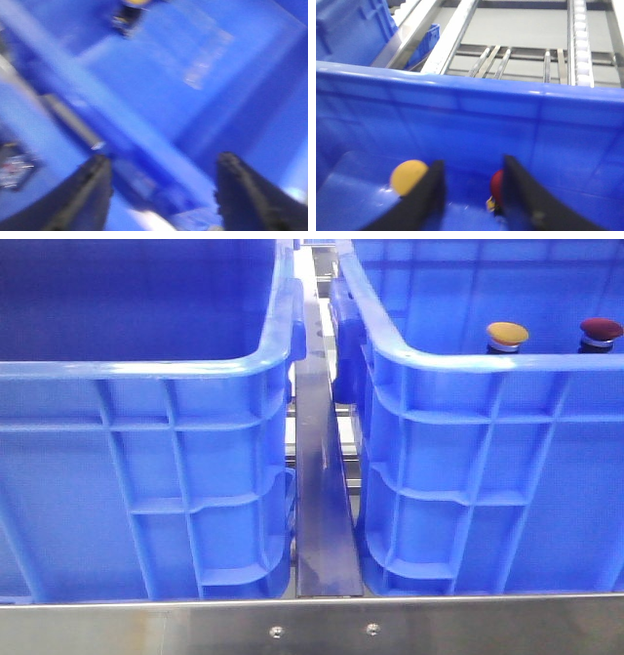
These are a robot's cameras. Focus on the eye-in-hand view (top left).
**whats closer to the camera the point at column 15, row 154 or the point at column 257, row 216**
point at column 257, row 216

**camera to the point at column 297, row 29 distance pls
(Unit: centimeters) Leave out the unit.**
53.7

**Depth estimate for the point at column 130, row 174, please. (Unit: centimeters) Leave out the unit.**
37.0

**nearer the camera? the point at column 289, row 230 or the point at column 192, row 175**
point at column 289, row 230

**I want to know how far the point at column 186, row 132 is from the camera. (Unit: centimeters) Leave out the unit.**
41.9

